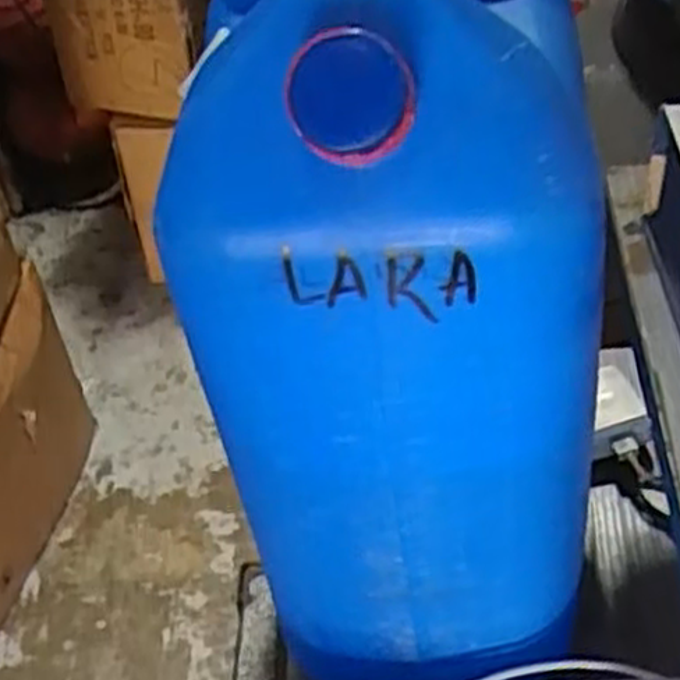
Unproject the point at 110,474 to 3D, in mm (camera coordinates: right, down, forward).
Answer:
(-385, 226, 1769)

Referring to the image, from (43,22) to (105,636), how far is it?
119.6 cm

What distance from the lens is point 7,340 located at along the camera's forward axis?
1.522 meters

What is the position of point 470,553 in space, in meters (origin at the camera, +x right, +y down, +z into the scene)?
(0.059, 0.096, 0.468)

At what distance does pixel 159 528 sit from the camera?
1679mm

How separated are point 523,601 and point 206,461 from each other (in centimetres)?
128.4

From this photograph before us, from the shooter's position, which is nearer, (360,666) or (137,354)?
(360,666)

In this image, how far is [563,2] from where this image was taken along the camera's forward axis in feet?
1.492

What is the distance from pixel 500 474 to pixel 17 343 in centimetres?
123.5

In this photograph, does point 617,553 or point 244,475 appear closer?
point 244,475

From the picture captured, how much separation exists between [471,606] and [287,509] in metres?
0.106

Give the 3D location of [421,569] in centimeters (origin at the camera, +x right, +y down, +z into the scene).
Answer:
(3.7, 10.4, 47.1)

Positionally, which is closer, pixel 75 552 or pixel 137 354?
pixel 75 552

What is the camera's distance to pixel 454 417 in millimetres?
403

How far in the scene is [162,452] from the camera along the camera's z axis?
5.826 feet

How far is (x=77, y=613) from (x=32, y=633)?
0.225 ft

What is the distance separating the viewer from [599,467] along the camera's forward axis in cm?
69.4

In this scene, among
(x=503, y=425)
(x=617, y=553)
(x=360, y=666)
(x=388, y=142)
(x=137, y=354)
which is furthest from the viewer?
(x=137, y=354)

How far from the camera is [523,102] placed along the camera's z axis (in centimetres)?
33.8

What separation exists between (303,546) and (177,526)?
1235 mm

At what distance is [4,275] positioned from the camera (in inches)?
60.00

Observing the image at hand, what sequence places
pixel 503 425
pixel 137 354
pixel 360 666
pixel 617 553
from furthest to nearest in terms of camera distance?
1. pixel 137 354
2. pixel 617 553
3. pixel 360 666
4. pixel 503 425

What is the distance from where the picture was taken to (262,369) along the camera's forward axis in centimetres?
39.4
